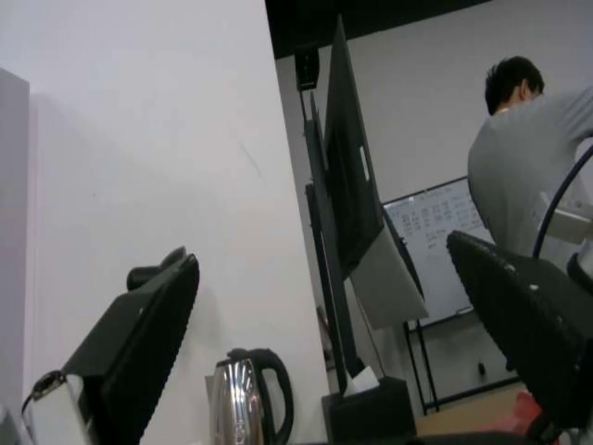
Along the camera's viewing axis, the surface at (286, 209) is 93 cm out.
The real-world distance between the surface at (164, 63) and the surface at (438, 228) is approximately 258 cm.
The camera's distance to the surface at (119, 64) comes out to 106 cm.
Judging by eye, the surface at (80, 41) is 109 cm from the camera.
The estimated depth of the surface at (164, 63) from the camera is 105 cm.
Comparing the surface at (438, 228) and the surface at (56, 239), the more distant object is the surface at (438, 228).
